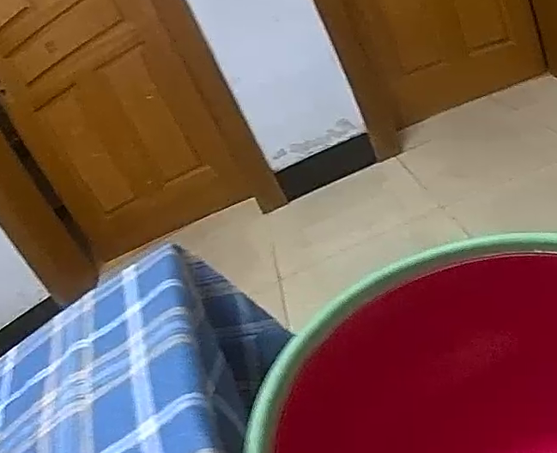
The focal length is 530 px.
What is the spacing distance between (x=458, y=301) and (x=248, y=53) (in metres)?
1.510

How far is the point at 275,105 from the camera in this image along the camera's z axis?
5.793 ft

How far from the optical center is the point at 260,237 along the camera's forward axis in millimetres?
1768

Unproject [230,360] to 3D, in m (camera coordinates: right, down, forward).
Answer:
(-0.049, 0.131, 0.511)

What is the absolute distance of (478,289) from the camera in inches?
12.33

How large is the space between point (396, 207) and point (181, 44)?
0.873 meters

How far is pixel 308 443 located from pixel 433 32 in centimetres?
193.8

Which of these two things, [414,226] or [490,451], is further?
[414,226]

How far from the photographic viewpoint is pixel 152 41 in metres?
1.817

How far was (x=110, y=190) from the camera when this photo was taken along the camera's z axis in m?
2.124

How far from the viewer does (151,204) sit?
7.043 ft

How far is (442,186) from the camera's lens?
1.529 meters

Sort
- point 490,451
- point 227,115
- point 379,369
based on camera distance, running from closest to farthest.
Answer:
1. point 379,369
2. point 490,451
3. point 227,115

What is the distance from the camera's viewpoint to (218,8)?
5.250 ft

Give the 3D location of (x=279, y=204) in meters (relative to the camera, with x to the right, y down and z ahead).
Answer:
(0.002, -0.079, 1.902)

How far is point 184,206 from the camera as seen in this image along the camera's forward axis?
2140mm

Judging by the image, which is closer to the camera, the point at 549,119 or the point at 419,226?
the point at 419,226

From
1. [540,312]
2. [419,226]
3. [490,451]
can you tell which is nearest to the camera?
[540,312]

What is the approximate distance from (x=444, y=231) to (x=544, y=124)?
2.180ft

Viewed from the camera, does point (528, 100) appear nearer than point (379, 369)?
No

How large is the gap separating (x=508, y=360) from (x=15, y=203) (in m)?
1.924

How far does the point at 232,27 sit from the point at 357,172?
2.233 ft

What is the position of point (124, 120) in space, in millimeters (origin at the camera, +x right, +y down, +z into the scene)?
(-602, -432, 1985)
